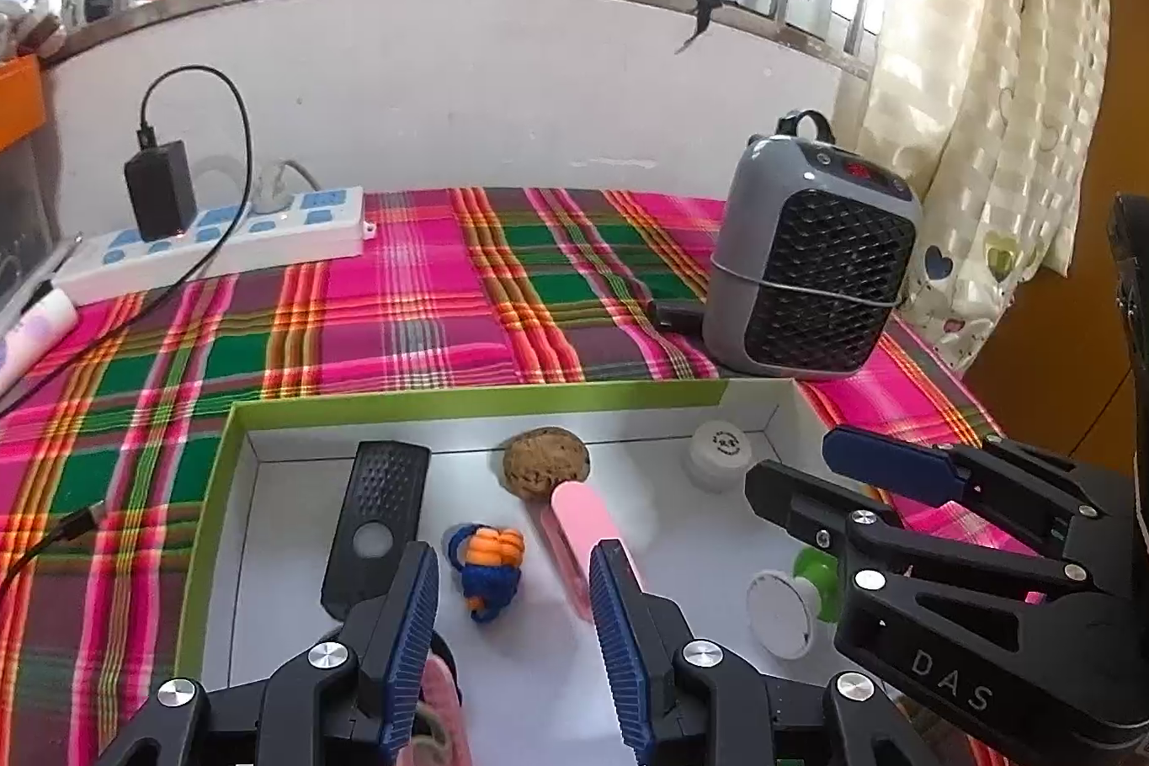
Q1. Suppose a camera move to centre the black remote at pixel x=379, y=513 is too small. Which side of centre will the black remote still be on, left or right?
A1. left

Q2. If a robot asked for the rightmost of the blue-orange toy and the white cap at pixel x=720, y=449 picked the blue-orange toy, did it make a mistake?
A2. yes

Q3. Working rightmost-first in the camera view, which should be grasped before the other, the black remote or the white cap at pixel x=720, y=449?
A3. the white cap

